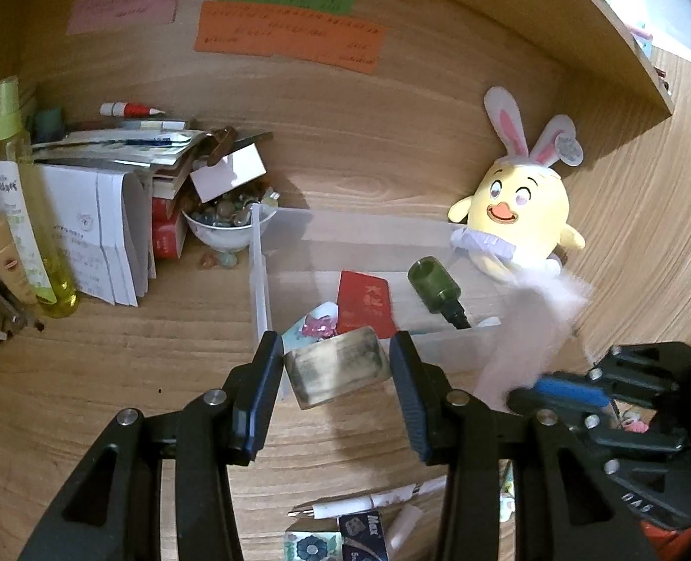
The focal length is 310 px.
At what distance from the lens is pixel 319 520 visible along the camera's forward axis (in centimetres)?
15.5

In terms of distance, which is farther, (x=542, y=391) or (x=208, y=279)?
(x=208, y=279)

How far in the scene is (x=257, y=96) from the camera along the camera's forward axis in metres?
0.290

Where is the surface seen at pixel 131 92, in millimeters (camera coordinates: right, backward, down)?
(-242, -233, -209)

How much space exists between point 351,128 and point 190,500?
1.263ft

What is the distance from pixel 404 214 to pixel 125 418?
1.460 ft

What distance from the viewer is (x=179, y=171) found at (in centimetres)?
24.5

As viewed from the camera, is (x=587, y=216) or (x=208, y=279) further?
(x=587, y=216)

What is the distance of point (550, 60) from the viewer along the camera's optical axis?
308 millimetres

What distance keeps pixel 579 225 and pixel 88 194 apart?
1.904 ft

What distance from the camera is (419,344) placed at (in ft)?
0.662

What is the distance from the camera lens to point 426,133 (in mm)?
373

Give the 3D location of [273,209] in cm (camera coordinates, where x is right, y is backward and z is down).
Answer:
(-6.8, -27.8, -6.7)

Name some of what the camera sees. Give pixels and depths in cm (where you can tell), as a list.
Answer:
- tall yellow spray bottle (26, 199)
- yellow plush chick (519, 212): 34.4 cm
- wooden back panel (387, 105): 33.5 cm

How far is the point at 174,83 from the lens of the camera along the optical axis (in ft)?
0.811

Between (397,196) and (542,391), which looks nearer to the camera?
(542,391)

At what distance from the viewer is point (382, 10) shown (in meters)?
0.247

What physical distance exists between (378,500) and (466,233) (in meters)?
0.315
